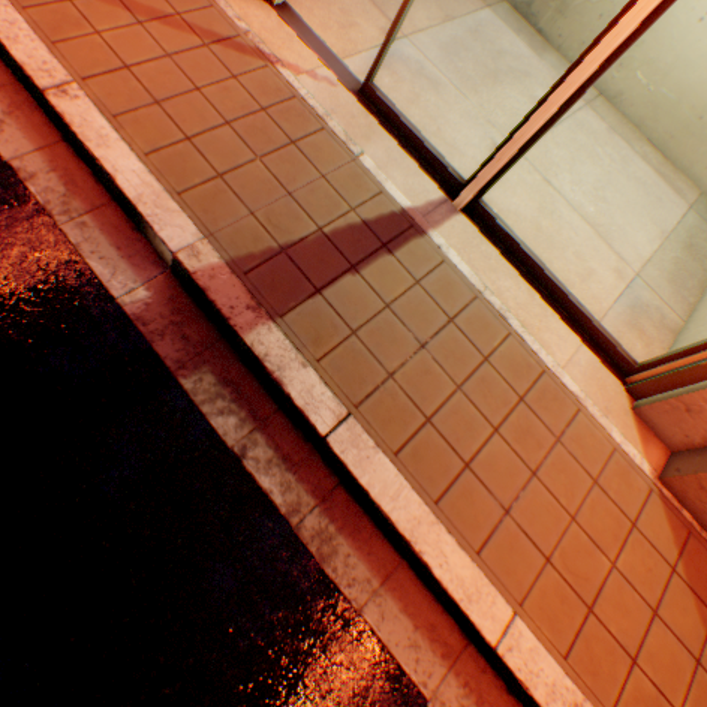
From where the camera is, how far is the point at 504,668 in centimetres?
273

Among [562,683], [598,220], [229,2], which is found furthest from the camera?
[598,220]

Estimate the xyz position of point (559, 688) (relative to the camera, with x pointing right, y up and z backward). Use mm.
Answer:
(1055, -1729, -2753)

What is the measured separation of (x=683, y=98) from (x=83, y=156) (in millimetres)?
5570

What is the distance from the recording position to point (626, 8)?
2.49 m

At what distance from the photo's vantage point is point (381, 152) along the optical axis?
370 cm

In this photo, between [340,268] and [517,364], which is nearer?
[340,268]

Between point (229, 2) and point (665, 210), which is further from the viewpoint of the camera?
point (665, 210)

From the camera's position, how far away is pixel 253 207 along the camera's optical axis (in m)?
3.05

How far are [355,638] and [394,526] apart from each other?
0.59m

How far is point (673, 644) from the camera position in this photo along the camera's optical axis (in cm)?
314

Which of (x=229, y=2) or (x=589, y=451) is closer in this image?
(x=589, y=451)

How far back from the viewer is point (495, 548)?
2.89 metres

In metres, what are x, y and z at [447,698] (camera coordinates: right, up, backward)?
(0.47, -1.78, -2.70)

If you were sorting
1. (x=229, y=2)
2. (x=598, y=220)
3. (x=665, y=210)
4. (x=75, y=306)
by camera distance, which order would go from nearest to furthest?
(x=75, y=306)
(x=229, y=2)
(x=598, y=220)
(x=665, y=210)

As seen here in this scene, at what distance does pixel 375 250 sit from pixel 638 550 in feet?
8.29

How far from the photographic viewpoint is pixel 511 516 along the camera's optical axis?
3003mm

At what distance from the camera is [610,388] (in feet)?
12.2

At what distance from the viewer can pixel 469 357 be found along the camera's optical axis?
3306 mm

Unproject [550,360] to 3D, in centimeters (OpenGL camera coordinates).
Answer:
(139, -3, -358)

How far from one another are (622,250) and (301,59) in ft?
10.6

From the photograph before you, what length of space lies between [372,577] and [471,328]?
1699 mm

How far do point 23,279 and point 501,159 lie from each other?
3120 mm
